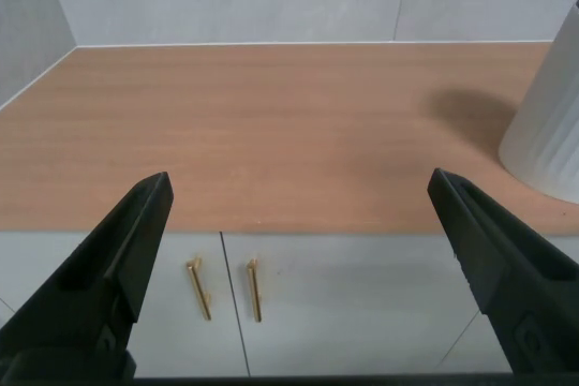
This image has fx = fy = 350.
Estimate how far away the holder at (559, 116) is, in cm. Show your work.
Real span ~ 19.0 cm
Opposite edges: (559, 30), (559, 198)
Span in pixels = 198 - 30 = 168 px
Depth = focal length * real span / span in pixels = 350 * 19.0 / 168 = 39.6 cm
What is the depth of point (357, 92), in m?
0.649
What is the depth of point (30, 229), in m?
0.416
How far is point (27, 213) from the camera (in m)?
0.431
